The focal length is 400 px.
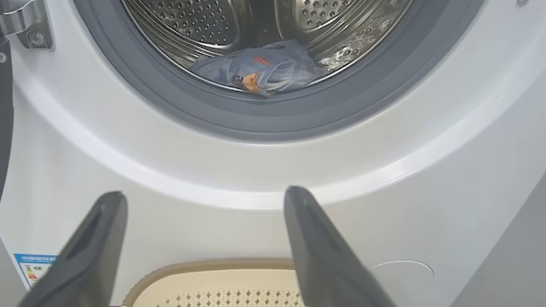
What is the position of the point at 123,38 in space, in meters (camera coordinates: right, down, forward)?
(-0.120, -0.093, 0.305)

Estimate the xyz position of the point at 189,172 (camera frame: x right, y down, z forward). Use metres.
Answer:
(-0.086, 0.021, 0.408)

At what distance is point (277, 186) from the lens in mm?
436

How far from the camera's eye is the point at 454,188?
44.2 cm

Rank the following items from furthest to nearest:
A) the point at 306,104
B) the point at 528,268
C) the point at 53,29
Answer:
the point at 528,268 → the point at 306,104 → the point at 53,29

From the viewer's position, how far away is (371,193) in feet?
1.418

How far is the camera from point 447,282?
0.556 m

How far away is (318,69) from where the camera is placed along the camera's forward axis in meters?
0.442

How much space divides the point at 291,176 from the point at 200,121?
0.118 meters

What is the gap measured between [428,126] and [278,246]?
0.680 ft

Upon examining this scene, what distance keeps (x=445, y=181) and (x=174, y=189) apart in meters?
0.277

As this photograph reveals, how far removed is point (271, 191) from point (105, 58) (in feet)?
0.724

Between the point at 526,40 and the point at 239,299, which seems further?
the point at 239,299

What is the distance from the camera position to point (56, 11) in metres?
0.285

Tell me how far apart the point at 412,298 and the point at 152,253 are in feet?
1.156

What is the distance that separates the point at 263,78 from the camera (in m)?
0.427

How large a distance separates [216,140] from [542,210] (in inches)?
26.62

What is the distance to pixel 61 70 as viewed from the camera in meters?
0.316

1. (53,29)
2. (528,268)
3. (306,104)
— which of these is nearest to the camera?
(53,29)

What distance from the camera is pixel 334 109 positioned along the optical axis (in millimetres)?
382

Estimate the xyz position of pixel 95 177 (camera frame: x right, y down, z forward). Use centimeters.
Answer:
(-17.4, 2.5, 37.5)

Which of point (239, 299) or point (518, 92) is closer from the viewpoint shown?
point (518, 92)
